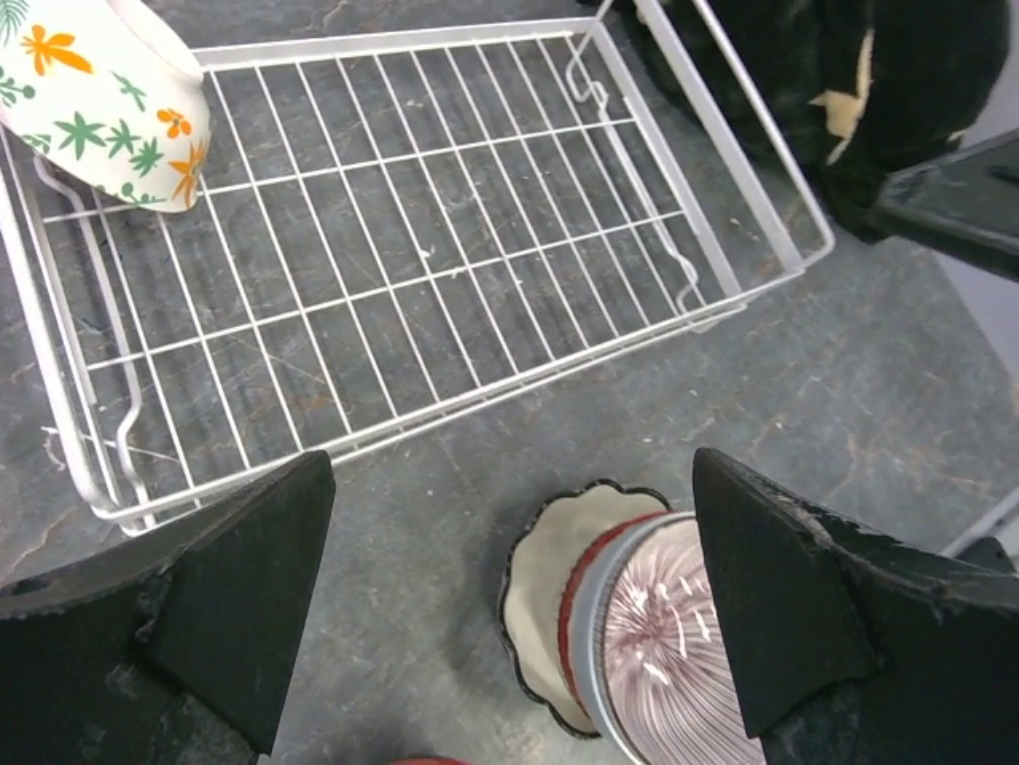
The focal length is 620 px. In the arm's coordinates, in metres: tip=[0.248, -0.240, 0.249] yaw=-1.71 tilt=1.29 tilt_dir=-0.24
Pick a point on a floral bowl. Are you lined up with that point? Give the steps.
Floral bowl: pixel (101, 83)
Spot straight below the gripper: (376, 563)
Gap right in the image: about -0.145 m
Gap up in the image: about 0.173 m
Image right, in the arm's axes = (cos(yaw), sin(yaw)) = (cos(-1.71), sin(-1.71)) = (-0.139, -0.990)
Image up, in the arm's axes = (-sin(yaw), cos(yaw)) = (0.990, -0.139)
Move = gap right * image right + gap up * image up = -0.145 * (-0.139, -0.990) + 0.173 * (0.990, -0.139) = (0.191, 0.120) m
New position = tip + move = (0.248, -0.240) + (0.191, 0.120) = (0.439, -0.120) m
Distance to move = sqrt(0.191^2 + 0.120^2) = 0.226 m
Lined up (within 0.02 m)? 0.226 >= 0.02, so no
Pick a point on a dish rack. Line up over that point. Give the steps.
Dish rack: pixel (443, 219)
Spot straight below the gripper: (376, 563)
Gap right in the image: about 0.027 m
Gap up in the image: about 0.238 m
Image right, in the arm's axes = (cos(yaw), sin(yaw)) = (cos(-1.71), sin(-1.71)) = (-0.139, -0.990)
Image up, in the arm's axes = (-sin(yaw), cos(yaw)) = (0.990, -0.139)
Move = gap right * image right + gap up * image up = 0.027 * (-0.139, -0.990) + 0.238 * (0.990, -0.139) = (0.232, -0.060) m
New position = tip + move = (0.248, -0.240) + (0.232, -0.060) = (0.480, -0.300) m
Distance to move = sqrt(0.232^2 + (-0.060)^2) = 0.240 m
Lined up already (within 0.02 m)? 0.240 >= 0.02, so no
